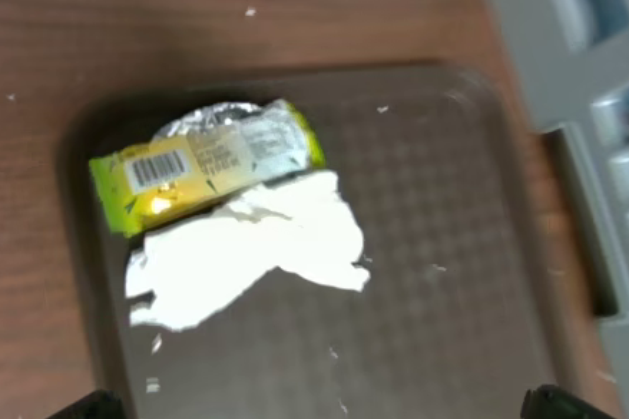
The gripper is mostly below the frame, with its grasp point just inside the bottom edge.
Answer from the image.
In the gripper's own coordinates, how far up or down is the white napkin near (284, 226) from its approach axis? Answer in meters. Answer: Down 0.034 meters.
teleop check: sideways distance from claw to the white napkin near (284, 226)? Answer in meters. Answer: Left 0.021 meters.
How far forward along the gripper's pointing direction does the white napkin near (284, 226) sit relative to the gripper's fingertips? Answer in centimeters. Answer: 17.5 centimeters.
